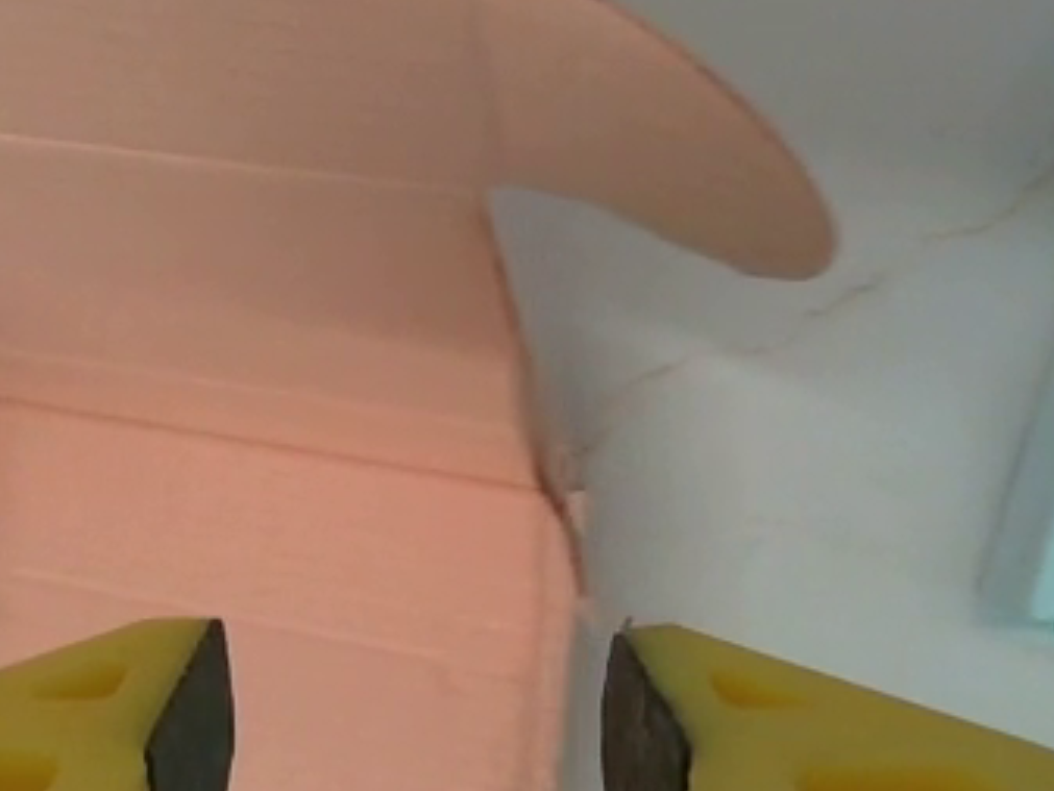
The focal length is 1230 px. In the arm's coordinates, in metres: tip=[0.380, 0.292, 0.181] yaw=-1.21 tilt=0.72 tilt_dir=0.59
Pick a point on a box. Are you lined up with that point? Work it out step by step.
Box: pixel (132, 179)
Spot straight below the gripper: (567, 589)
Error right in the image ≈ -0.041 m
Error up in the image ≈ 0.051 m
Image right, in the arm's axes = (cos(yaw), sin(yaw)) = (cos(-1.21), sin(-1.21)) = (0.353, -0.936)
Image up, in the arm's axes = (-sin(yaw), cos(yaw)) = (0.936, 0.353)
Move = error right * image right + error up * image up = -0.041 * (0.353, -0.936) + 0.051 * (0.936, 0.353) = (0.033, 0.056) m
Target = tip + move = (0.380, 0.292) + (0.033, 0.056) = (0.413, 0.348) m
Length of the move = sqrt(0.033^2 + 0.056^2) = 0.065 m
Lined up (within 0.02 m)? 0.065 >= 0.02, so no
